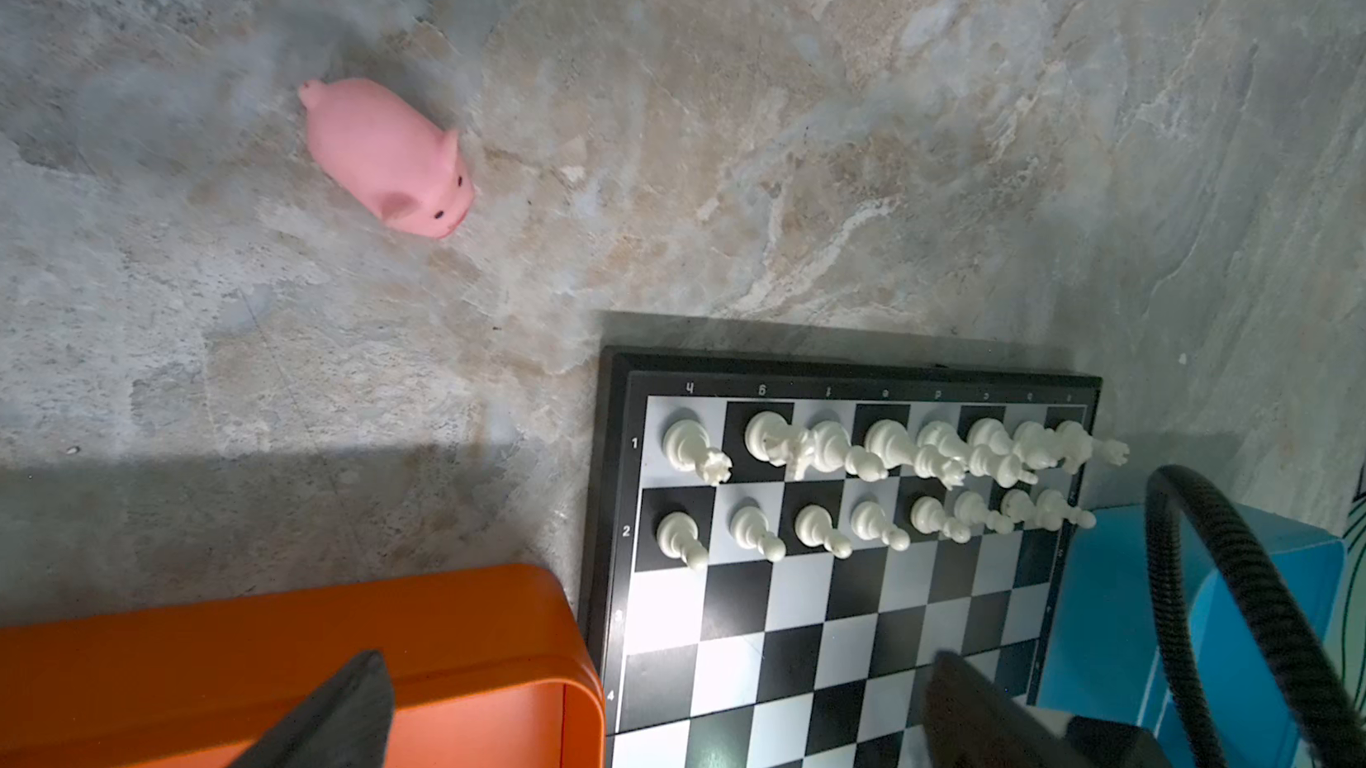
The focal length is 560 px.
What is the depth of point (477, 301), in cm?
19.1
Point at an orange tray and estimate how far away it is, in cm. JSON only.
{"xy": [59, 727], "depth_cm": 12.8}
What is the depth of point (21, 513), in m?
0.155
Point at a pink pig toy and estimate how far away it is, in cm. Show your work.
Pixel: (378, 146)
Edge pixels: (355, 196), (409, 106)
Span in the image = √((409 - 355)² + (196 - 106)²) = 105 px
Real span ≈ 2.8 cm
Distance = focal length · real span / span in the image = 560 · 2.8 / 105 = 14.9 cm
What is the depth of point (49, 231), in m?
0.148
